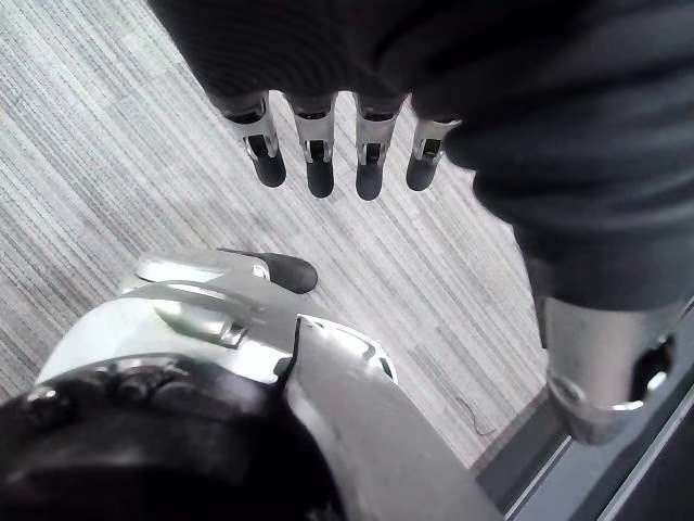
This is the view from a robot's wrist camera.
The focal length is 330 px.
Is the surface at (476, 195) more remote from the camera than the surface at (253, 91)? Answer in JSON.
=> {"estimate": false}
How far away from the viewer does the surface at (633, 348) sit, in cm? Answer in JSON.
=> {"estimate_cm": 7}
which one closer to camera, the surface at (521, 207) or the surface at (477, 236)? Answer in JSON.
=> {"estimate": "surface at (521, 207)"}
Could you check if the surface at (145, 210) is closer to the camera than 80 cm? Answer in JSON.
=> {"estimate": true}
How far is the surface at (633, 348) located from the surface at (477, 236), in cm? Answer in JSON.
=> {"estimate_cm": 60}
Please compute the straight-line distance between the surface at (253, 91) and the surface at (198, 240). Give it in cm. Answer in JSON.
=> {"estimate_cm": 48}
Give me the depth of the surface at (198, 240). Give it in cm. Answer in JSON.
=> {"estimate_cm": 52}
